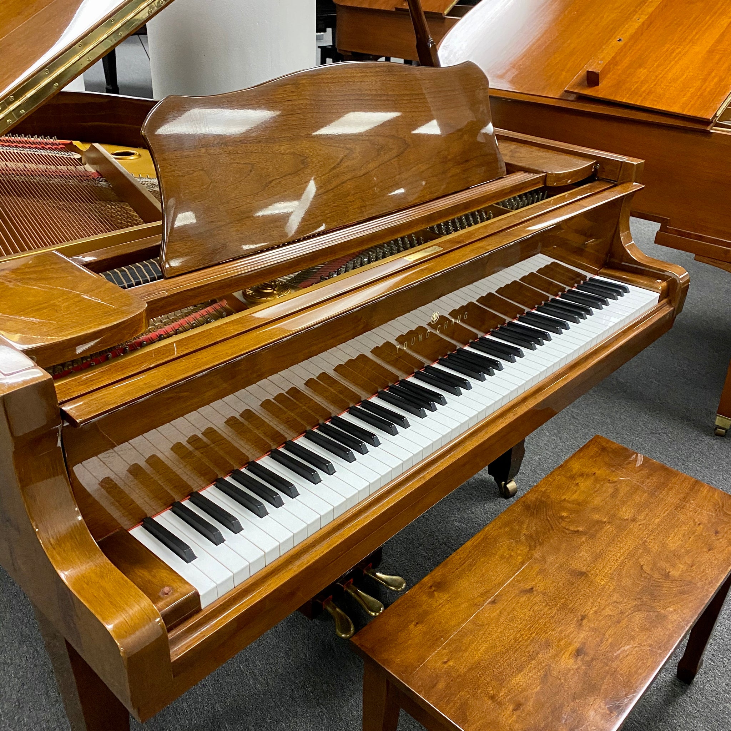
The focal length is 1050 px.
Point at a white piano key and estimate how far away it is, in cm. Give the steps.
Pixel: (178, 566)
Endpoints: (133, 528), (216, 599)
Apparent size = √((216 − 133)² + (599 − 528)²) = 109 px
True size ≈ 14.0 cm
Depth = focal length × true size ÷ apparent size = 1050 × 14.0 ÷ 109 = 134.9 cm
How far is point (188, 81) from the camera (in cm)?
250.3
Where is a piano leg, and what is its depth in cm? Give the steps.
Pixel: (508, 469)
Endpoints: (500, 494), (521, 440)
Apparent size = √((521 − 500)² + (494 − 440)²) = 58 px
True size ≈ 12.7 cm
Depth = focal length × true size ÷ apparent size = 1050 × 12.7 ÷ 58 = 229.9 cm
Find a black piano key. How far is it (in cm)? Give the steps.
Pixel: (169, 539)
Endpoints: (142, 519), (194, 560)
Apparent size = √((194 − 142)² + (560 − 519)²) = 66 px
True size ≈ 8.6 cm
Depth = focal length × true size ÷ apparent size = 1050 × 8.6 ÷ 66 = 136.8 cm
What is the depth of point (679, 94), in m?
2.308
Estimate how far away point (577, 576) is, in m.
1.559
